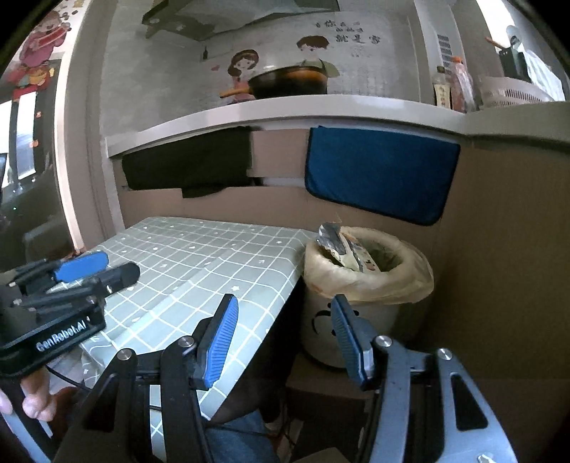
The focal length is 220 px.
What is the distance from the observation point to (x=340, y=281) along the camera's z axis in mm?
350

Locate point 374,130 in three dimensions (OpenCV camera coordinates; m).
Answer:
(0.217, -0.264, 0.443)

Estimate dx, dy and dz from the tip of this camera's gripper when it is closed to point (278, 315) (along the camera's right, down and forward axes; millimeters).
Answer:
(-10, 81, 202)

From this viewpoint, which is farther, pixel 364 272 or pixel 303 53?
pixel 303 53

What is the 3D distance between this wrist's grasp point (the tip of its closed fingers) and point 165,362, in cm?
8.1

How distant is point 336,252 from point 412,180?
0.888ft

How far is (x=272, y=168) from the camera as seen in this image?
0.559 m

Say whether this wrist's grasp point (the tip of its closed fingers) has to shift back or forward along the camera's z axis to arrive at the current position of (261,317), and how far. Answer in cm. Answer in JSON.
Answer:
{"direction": "forward", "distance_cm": 17.4}

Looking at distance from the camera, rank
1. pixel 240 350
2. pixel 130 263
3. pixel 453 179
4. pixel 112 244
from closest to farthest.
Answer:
1. pixel 130 263
2. pixel 240 350
3. pixel 453 179
4. pixel 112 244

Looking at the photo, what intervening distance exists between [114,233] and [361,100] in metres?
1.162

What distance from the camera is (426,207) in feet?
1.480

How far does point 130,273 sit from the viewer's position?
13.9 centimetres

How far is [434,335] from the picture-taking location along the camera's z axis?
1.528 ft

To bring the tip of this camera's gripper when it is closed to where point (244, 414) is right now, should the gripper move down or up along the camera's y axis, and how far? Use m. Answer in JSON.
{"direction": "down", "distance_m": 0.190}

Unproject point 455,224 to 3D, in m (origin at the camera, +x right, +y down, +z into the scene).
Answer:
(0.430, -0.041, 0.426)

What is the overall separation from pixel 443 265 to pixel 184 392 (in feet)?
2.107

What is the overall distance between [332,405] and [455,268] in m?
0.454

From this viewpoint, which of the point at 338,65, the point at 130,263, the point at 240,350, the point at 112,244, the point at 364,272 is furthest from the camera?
the point at 338,65

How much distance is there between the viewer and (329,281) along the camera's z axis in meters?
0.363

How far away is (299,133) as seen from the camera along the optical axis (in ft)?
1.628

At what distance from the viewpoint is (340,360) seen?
429mm

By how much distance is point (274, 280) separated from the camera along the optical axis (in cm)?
38.1

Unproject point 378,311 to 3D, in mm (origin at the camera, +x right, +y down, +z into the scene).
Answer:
(172, 128, 357)

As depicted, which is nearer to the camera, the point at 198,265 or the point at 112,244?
the point at 198,265

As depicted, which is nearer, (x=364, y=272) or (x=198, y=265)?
(x=364, y=272)

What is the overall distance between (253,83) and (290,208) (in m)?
0.512

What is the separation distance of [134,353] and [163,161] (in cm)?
76.7
